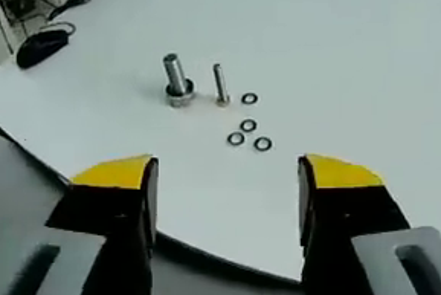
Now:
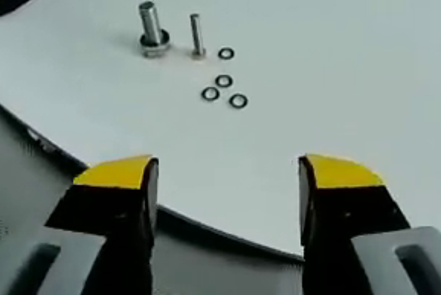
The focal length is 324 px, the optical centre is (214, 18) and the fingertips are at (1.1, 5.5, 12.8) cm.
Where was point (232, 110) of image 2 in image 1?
[256, 154]
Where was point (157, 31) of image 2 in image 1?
[182, 81]
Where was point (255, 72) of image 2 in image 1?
[279, 112]
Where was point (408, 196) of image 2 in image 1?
[427, 217]
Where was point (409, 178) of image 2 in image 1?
[429, 200]
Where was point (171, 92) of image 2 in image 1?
[197, 139]
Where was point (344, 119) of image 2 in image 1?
[364, 152]
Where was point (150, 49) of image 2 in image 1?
[175, 99]
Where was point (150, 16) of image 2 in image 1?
[174, 67]
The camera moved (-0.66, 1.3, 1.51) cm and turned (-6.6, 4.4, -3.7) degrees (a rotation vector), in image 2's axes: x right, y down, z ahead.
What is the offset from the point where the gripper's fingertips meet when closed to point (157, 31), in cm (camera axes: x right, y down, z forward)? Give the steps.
Match in image 1: (182, 81)
Lens distortion: small
Without the rotation = (182, 81) rotated by (6.6, -4.4, 3.7) degrees = (155, 40)
Disparity in y = 40 - 31 = 9 px, too small to triangulate
Depth: about 36.9 cm
Right of the camera = (x - centre x) * depth / focal length = (157 - 214) * 36.9 / 324 = -6.5 cm
Down from the camera = (y - centre y) * depth / focal length = (31 - 18) * 36.9 / 324 = 1.5 cm
Offset = (right, down, depth) - fingertips = (-6.5, 1.5, 36.9) - (1.1, 5.5, 12.8) = (-7.6, -4.0, 24.1) cm
Between the fingers? no
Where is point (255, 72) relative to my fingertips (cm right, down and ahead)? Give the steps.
Match in image 1: (279, 112)
Lens distortion: too large to triangulate
Depth: about 35.6 cm
Right of the camera: about 4.6 cm
Down from the camera: about 6.1 cm
Offset = (right, down, depth) - fingertips = (4.6, 6.1, 35.6) - (1.1, 5.5, 12.8) = (3.5, 0.6, 22.8) cm
Between the fingers? no
